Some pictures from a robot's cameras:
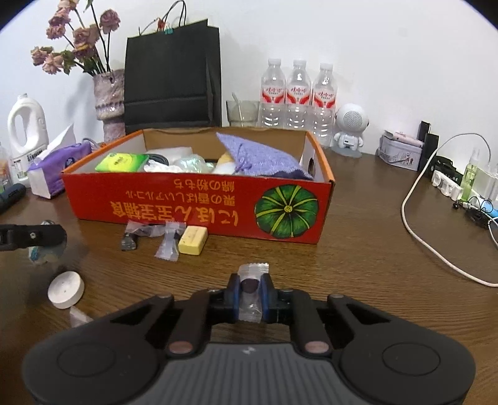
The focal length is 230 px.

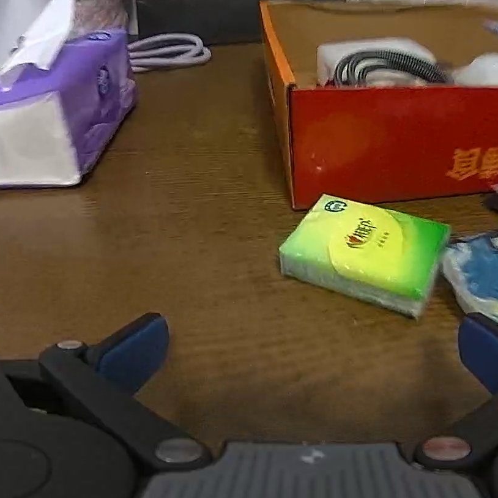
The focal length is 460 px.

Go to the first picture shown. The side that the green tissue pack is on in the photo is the left.
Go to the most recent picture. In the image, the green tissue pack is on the right.
